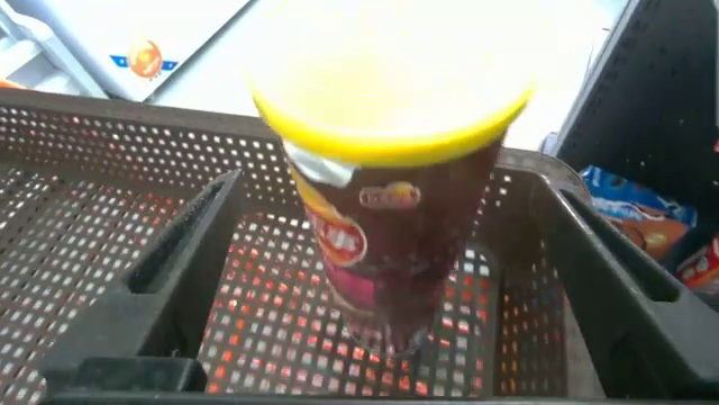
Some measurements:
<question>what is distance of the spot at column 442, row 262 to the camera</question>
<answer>12.2 centimeters</answer>
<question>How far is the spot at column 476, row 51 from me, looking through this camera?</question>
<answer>7.7 centimeters</answer>
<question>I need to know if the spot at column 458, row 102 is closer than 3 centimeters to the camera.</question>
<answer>No</answer>
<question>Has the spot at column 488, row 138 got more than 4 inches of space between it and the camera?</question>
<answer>No</answer>
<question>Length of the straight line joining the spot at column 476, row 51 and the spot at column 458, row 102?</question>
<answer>1.5 centimeters</answer>
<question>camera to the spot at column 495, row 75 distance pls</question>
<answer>7.4 centimeters</answer>
